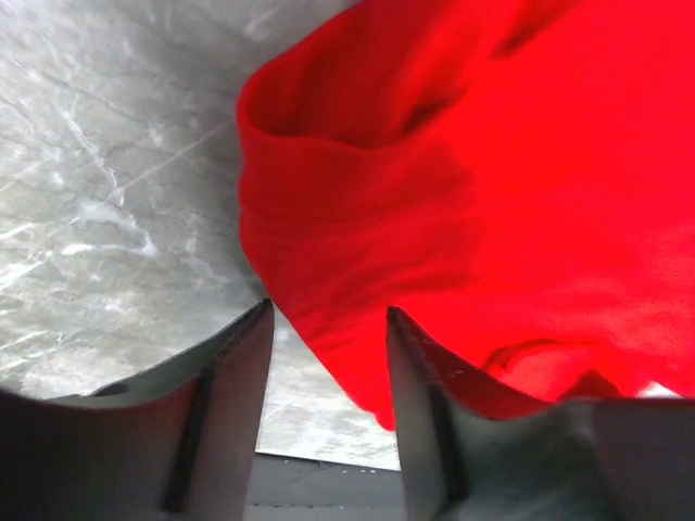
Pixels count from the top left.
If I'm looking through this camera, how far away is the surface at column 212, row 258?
Around 13.1 centimeters
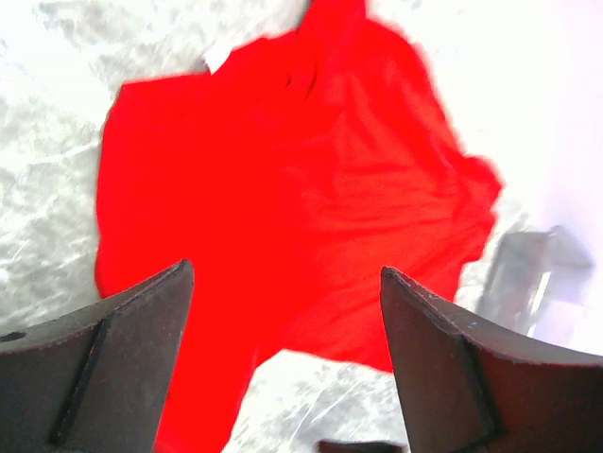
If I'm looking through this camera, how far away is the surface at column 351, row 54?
Around 39.5 centimeters
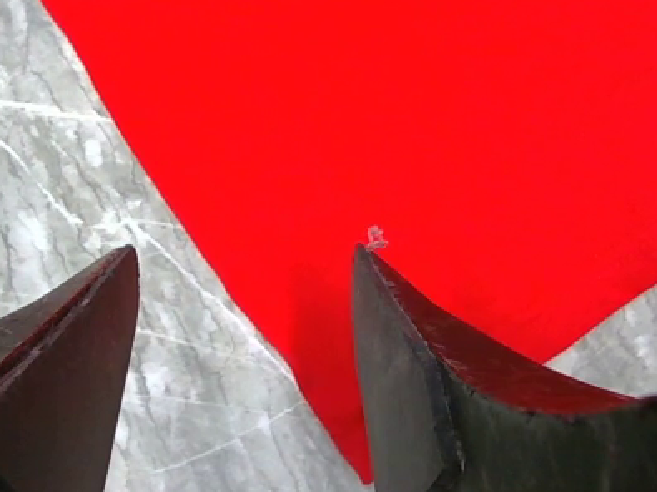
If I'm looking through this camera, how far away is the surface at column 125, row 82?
Around 22.0 centimeters
